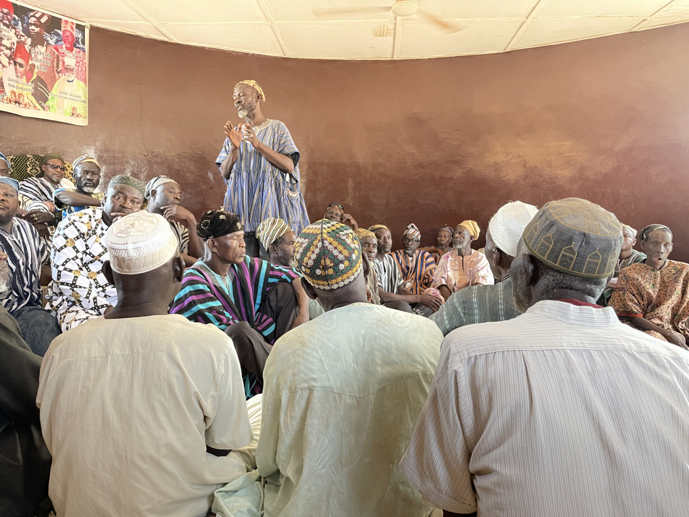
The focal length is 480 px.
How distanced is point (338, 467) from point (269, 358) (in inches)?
15.6

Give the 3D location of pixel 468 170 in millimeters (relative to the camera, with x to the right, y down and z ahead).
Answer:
(1971, -1397, 7688)

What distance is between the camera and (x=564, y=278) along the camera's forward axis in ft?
3.91

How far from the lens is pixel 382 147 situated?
776 centimetres

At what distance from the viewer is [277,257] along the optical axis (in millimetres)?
4629

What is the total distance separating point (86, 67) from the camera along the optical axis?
643 cm

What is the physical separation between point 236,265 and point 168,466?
2.03 metres

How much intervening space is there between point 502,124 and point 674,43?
2360 millimetres

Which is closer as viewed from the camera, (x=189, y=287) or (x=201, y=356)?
(x=201, y=356)

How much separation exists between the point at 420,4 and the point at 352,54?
1729 millimetres

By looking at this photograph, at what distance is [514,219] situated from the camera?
6.75ft

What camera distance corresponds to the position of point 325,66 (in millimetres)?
7570

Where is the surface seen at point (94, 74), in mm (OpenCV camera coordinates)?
(-3347, -2455, 6484)

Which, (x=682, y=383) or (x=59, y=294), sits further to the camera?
(x=59, y=294)

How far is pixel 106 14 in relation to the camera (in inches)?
242

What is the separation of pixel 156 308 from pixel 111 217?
7.60 feet

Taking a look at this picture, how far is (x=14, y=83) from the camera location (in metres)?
5.87

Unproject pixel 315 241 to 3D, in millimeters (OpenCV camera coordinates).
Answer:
(-97, -57, 1601)

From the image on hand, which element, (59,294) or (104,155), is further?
(104,155)

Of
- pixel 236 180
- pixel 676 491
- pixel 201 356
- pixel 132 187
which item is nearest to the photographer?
pixel 676 491

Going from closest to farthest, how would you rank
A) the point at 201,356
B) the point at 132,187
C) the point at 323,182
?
the point at 201,356 → the point at 132,187 → the point at 323,182

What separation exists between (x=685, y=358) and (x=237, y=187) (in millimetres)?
4672

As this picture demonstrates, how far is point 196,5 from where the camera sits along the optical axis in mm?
5906
